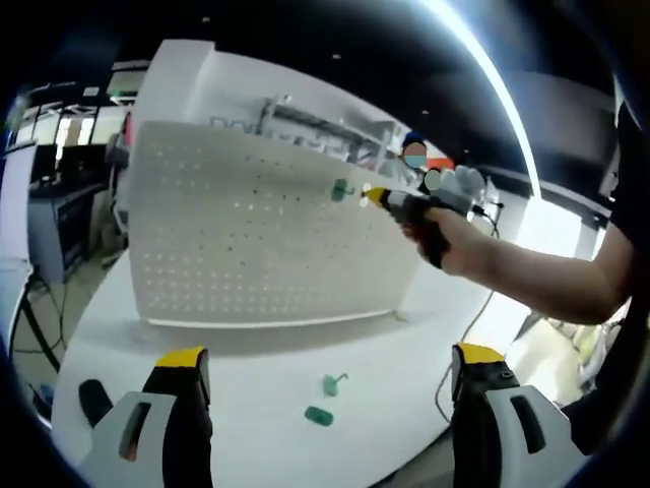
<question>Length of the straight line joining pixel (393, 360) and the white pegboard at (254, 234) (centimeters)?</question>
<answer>40.2 cm</answer>
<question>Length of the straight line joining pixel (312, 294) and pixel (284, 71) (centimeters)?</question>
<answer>301.3 cm</answer>
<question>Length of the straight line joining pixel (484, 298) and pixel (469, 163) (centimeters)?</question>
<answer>414.2 cm</answer>
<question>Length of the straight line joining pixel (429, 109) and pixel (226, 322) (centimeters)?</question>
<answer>357.0 cm</answer>
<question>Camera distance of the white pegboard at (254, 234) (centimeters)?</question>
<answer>35.3 cm</answer>
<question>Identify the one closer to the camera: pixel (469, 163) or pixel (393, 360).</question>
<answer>Pixel (393, 360)</answer>
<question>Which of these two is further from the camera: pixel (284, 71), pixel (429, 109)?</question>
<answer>Pixel (429, 109)</answer>
